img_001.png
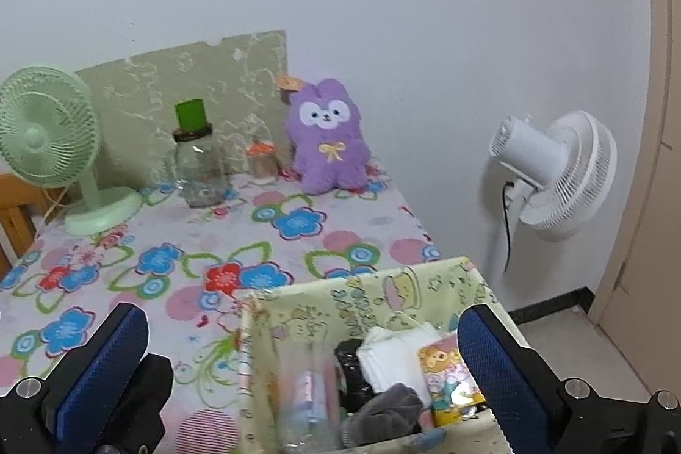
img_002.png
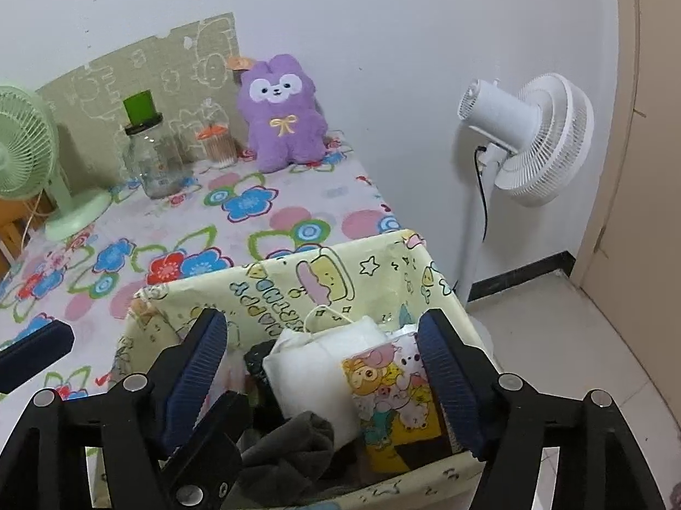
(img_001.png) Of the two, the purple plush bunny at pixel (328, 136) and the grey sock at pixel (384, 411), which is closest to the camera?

The grey sock.

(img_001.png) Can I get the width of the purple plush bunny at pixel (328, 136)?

Approximately 5 inches.

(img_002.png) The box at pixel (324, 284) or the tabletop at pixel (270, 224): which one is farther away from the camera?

The tabletop.

